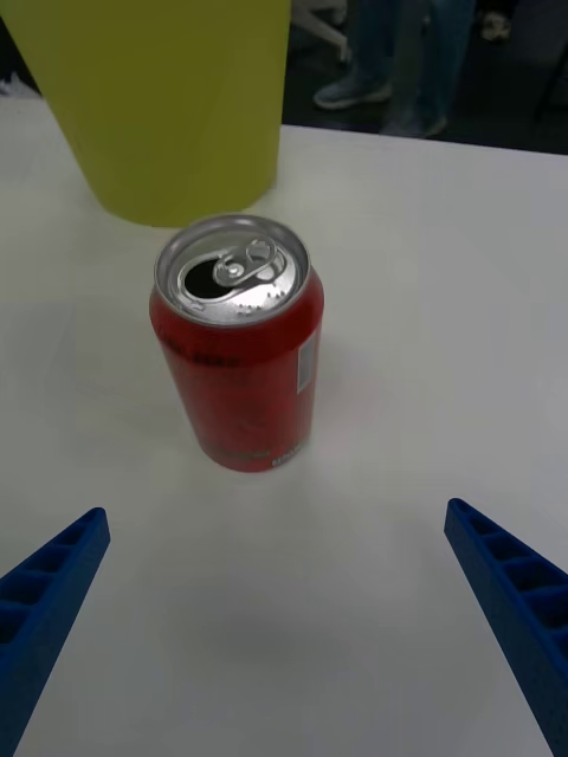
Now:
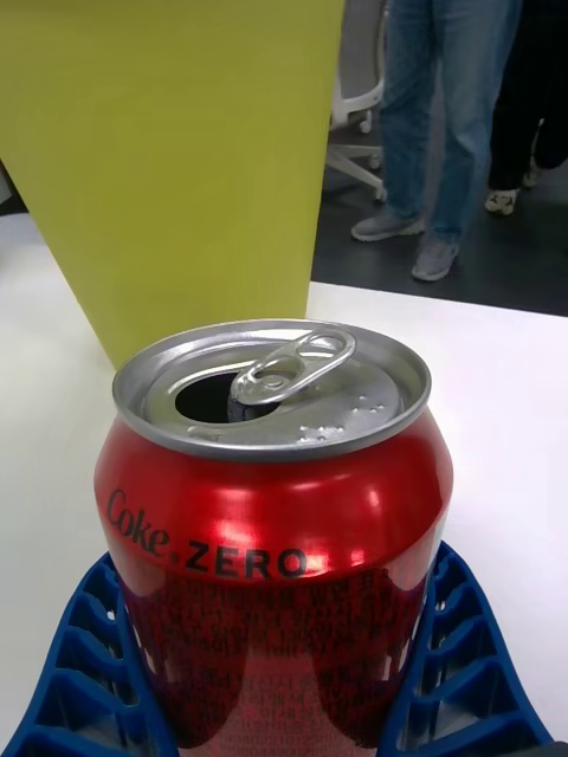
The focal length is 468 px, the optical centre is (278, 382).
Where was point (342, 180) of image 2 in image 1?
[306, 39]
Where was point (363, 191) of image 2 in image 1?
[327, 50]
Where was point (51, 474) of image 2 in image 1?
[64, 294]
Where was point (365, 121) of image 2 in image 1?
out of view
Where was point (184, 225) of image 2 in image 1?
[172, 38]
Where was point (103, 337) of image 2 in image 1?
[94, 171]
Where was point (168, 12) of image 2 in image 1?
out of view
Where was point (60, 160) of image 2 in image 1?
out of view
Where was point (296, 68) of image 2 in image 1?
out of view
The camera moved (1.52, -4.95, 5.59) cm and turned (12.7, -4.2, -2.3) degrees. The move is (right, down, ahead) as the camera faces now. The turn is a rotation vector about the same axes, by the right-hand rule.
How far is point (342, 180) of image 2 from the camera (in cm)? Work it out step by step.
Same point in image 1: (306, 39)
Lens distortion: too large to triangulate
Depth by eye ≈ 215.0 cm
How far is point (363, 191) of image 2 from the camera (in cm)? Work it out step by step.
Same point in image 1: (327, 50)
Lens distortion: too large to triangulate
Depth by eye ≈ 205.4 cm
